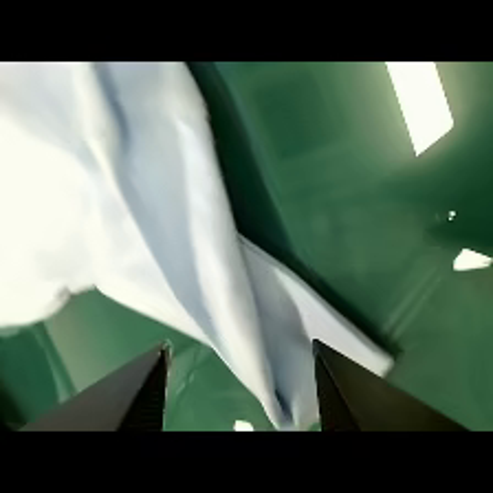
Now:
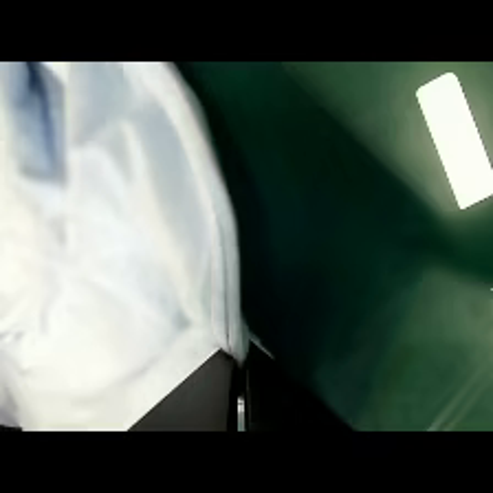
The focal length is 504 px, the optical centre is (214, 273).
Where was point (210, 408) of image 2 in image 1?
on the gripper
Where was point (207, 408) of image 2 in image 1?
on the gripper
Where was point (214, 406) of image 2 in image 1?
on the gripper
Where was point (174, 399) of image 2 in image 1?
on the gripper
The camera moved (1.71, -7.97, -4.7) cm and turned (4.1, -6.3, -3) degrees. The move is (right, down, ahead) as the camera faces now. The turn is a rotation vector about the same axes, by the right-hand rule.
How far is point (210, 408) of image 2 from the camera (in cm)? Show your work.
Same point in image 1: it moves with the camera, so can't triangulate
Depth by eye ≈ 11.5 cm
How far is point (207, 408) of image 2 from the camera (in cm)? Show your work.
Same point in image 1: it moves with the camera, so can't triangulate
Depth by eye ≈ 11.5 cm
